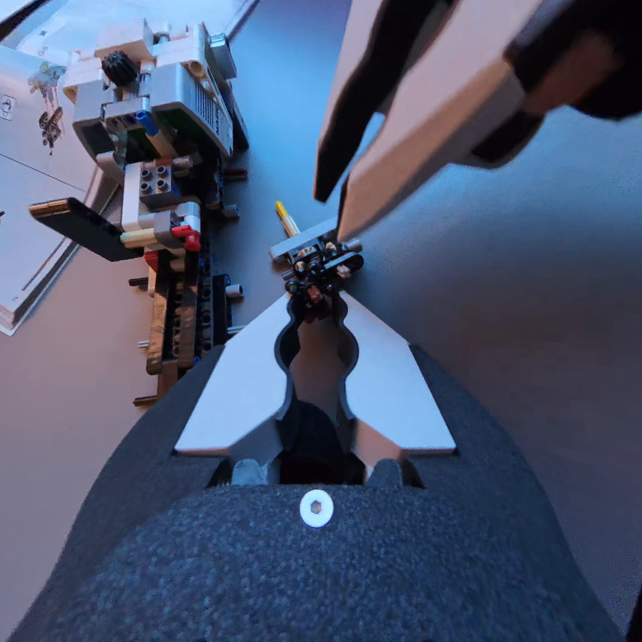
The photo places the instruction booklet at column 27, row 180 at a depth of 19.6 centimetres.
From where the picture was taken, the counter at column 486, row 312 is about 14.6 centimetres away.
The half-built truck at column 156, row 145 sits 13.2 centimetres from the camera.
